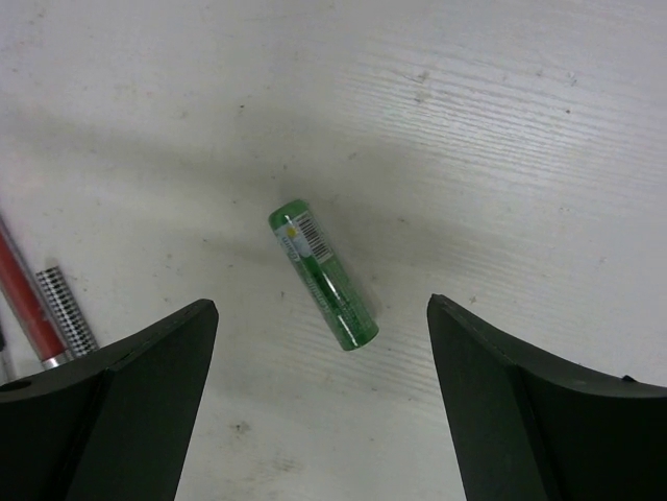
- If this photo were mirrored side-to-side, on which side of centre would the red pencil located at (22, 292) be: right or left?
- Right.
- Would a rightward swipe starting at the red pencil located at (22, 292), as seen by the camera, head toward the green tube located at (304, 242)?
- Yes.
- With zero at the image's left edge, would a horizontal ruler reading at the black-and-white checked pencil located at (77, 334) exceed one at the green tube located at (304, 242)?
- No.
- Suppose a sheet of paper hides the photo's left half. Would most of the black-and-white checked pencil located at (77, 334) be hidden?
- Yes.
